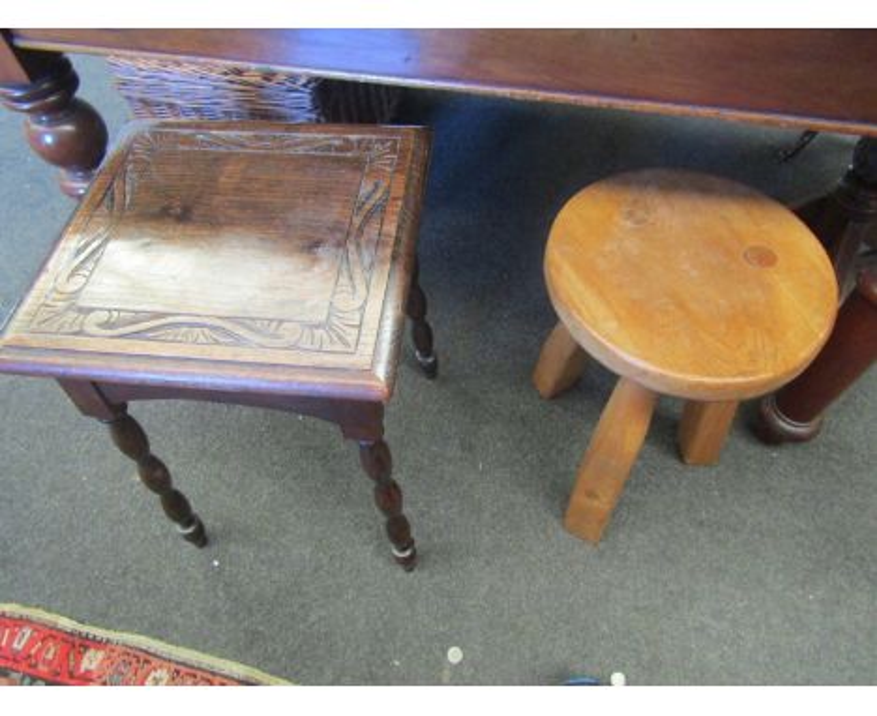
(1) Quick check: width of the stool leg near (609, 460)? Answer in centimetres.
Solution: 5.1 cm
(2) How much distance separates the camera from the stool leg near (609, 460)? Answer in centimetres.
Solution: 95.3 cm
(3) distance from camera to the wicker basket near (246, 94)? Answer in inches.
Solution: 44.2 in
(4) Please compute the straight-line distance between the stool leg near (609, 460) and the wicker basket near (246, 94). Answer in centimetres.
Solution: 65.5 cm
